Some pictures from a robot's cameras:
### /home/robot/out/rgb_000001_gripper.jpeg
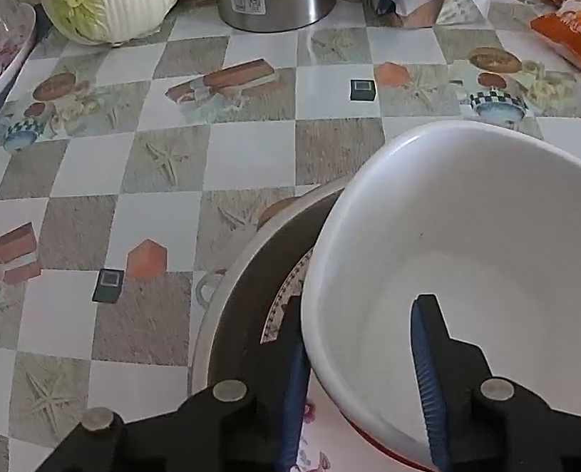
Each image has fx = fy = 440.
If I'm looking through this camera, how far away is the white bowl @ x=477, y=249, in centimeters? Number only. 15.2
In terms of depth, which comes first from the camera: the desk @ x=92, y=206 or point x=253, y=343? point x=253, y=343
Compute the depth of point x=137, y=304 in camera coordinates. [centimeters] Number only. 26.9
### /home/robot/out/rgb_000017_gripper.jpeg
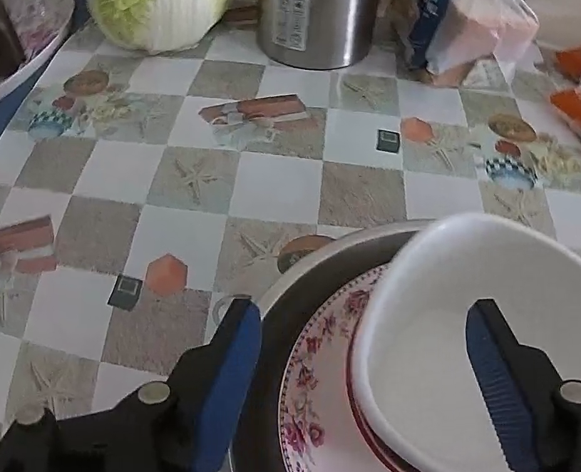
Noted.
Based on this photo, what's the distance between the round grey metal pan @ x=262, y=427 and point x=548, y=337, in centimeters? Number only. 13.6
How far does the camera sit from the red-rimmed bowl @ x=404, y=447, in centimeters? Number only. 12.2
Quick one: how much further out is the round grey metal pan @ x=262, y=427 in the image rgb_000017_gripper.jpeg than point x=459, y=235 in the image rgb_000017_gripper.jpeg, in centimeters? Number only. 2.7
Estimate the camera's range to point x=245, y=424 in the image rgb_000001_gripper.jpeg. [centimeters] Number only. 8.0
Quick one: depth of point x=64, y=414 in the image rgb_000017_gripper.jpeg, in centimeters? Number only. 23.8
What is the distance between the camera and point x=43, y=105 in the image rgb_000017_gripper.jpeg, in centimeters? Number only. 37.7
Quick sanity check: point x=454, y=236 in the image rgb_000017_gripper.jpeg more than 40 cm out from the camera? no
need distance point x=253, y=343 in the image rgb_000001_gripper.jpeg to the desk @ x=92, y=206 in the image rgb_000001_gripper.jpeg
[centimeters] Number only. 18.7
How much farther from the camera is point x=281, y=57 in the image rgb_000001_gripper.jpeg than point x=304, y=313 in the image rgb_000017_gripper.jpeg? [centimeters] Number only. 14.4
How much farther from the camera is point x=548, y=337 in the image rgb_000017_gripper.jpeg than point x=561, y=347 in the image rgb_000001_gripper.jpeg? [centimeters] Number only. 3.6
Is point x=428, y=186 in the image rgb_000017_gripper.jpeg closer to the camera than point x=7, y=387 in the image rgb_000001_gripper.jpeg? no
